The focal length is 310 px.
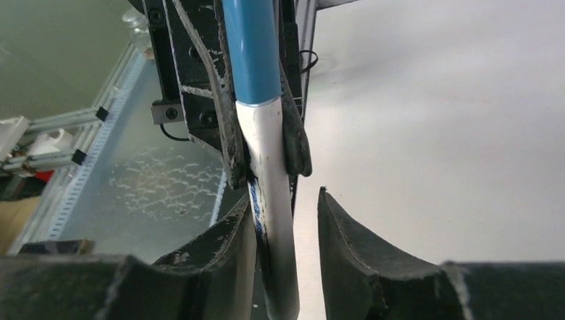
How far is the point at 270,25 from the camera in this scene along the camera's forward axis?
0.078 metres

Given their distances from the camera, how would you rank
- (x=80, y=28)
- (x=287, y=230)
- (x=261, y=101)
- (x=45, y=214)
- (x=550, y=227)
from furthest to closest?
(x=80, y=28) → (x=45, y=214) → (x=550, y=227) → (x=287, y=230) → (x=261, y=101)

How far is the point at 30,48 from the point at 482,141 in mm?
1858

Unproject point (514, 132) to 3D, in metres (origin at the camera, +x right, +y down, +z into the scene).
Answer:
(0.296, -0.035, 0.385)

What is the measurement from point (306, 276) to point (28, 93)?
1.858m

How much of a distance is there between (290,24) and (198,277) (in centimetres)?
14.0

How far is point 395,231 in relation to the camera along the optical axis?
0.376 metres

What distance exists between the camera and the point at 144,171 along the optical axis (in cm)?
60.2

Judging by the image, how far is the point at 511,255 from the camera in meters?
0.318

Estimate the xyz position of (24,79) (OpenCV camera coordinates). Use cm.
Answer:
(-126.7, -39.5, 156.4)

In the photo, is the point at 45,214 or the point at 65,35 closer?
the point at 45,214

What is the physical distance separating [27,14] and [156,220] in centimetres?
140.8

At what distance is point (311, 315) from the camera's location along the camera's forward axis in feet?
1.183

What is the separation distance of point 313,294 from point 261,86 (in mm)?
345

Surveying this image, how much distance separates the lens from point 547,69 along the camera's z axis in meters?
0.414

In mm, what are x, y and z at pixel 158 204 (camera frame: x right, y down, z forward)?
(-213, 76, 542)

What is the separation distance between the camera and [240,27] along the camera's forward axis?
0.076 m

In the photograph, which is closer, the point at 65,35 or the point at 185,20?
the point at 185,20

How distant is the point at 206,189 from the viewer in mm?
520

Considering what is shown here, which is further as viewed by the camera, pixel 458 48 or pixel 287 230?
pixel 458 48

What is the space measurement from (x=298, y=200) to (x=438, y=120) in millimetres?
229

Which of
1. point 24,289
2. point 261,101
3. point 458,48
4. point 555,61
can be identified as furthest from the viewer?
point 458,48

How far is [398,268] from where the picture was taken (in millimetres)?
65
